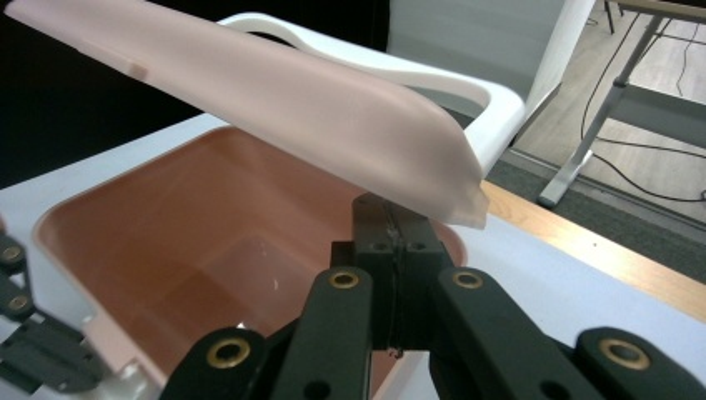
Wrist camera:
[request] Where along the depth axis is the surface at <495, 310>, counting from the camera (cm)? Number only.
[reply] 6.1
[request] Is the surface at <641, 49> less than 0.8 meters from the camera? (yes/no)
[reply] No
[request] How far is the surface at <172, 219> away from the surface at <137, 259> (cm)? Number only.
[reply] 3.9
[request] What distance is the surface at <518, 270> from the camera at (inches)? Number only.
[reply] 14.0
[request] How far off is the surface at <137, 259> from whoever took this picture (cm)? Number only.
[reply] 28.0
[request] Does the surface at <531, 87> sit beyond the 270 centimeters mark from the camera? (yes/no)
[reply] No
